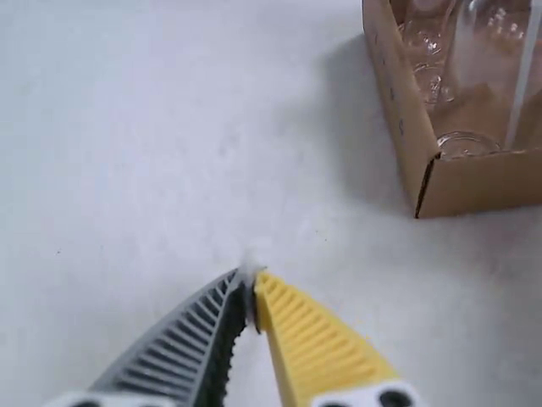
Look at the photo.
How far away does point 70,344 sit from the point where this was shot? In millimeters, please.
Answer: 193 millimeters.
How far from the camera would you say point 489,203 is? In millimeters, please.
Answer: 182 millimeters.
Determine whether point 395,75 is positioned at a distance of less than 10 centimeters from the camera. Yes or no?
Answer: No.
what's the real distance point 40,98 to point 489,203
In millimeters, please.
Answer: 321 millimeters.
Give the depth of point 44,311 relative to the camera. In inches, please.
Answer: 8.1 inches.
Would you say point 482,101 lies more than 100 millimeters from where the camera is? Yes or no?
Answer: Yes.
